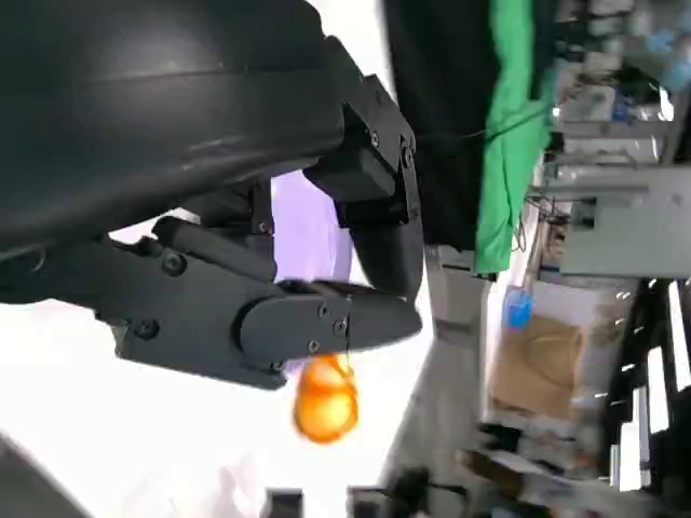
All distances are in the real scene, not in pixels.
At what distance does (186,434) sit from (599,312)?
5269 millimetres

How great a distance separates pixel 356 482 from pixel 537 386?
32.48 inches

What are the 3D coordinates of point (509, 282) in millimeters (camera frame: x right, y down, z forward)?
(478, 65, 1288)

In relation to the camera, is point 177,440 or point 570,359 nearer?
point 177,440

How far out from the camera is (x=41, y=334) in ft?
0.686

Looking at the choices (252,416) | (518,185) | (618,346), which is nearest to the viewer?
(252,416)

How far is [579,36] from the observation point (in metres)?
0.889

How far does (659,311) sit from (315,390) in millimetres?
4796

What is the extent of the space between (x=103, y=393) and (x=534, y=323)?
4.126 ft

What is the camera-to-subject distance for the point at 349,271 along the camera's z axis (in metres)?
0.440

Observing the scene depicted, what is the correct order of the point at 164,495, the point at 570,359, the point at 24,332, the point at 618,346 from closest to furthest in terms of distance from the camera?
the point at 24,332 → the point at 164,495 → the point at 570,359 → the point at 618,346

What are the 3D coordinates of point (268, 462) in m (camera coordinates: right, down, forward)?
(-0.079, 0.192, 0.401)

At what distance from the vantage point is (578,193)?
1236mm

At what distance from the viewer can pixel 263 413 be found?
1.271ft

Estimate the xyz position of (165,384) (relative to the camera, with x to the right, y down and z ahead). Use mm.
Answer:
(-124, 83, 282)

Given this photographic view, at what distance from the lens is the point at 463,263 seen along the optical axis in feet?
3.047

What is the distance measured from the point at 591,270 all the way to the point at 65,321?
116.6 centimetres

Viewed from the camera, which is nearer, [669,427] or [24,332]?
[24,332]

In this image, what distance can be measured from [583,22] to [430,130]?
1.479 ft

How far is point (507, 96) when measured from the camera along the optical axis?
0.685 meters

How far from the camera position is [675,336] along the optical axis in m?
3.760

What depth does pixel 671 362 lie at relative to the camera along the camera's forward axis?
3830 mm

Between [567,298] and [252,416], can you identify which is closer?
[252,416]
